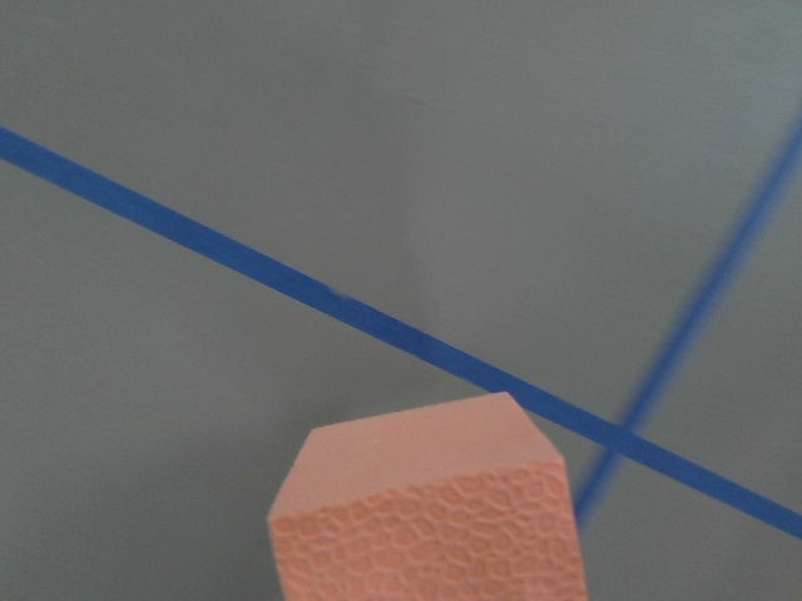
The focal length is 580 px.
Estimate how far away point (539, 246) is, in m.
0.213
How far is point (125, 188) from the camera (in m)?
0.197
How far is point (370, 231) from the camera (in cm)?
20.6
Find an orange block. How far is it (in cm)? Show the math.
Position in the image: (439, 501)
Edges: (277, 497), (569, 497)
Size in pixels = 569 - 277 = 292 px
Physical size ≈ 6.4 cm
Distance from the camera = focal length * physical size / size in pixels = 580 * 6.4 / 292 = 12.7 cm
